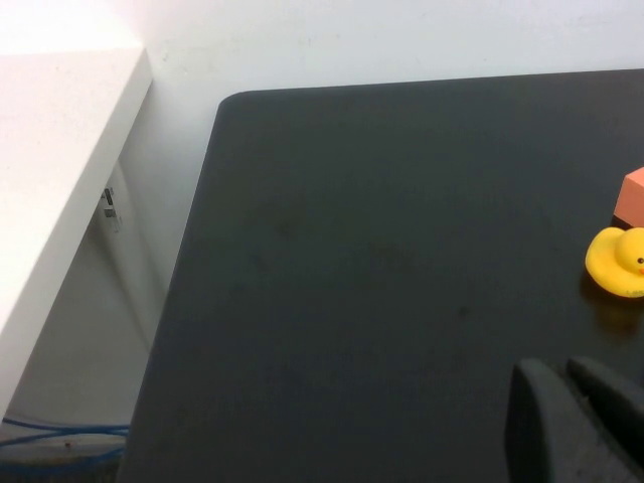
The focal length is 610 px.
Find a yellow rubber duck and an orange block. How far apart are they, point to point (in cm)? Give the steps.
Yellow rubber duck: pixel (616, 252), depth ≈ 43.4 cm
Orange block: pixel (629, 210), depth ≈ 49.8 cm
Offset across the image ≈ 5.2 cm
Depth offset = 49.8 - 43.4 = 6.4 cm
Distance = √(offset across the image² + depth offset²) = √(5.2² + 6.4²) = 8.2 cm
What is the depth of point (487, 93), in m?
0.688
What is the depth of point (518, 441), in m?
0.109
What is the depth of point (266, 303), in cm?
45.3
